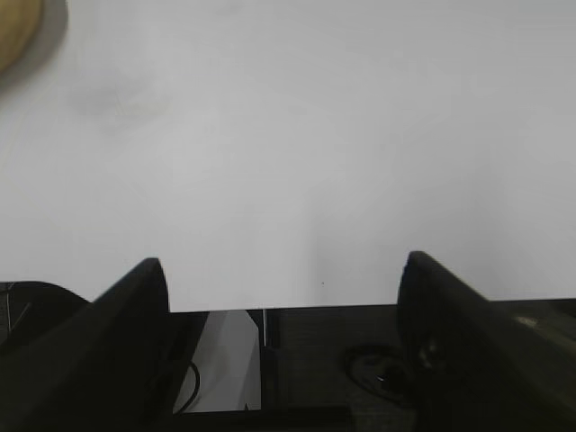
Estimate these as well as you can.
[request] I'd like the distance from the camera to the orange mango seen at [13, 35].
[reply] 0.242 m
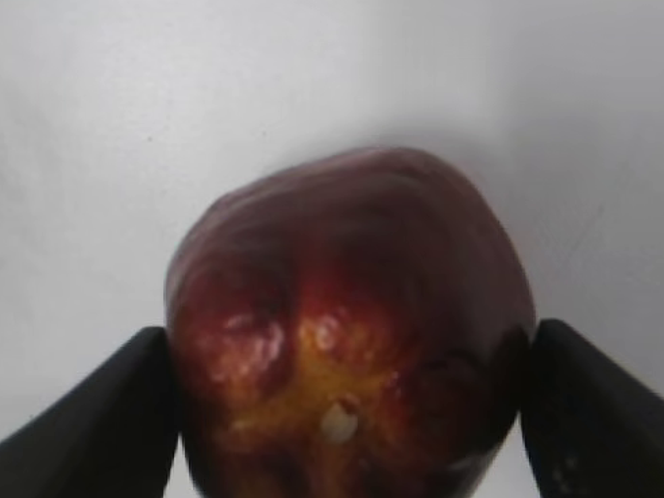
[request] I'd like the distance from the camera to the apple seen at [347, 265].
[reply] 0.096 m
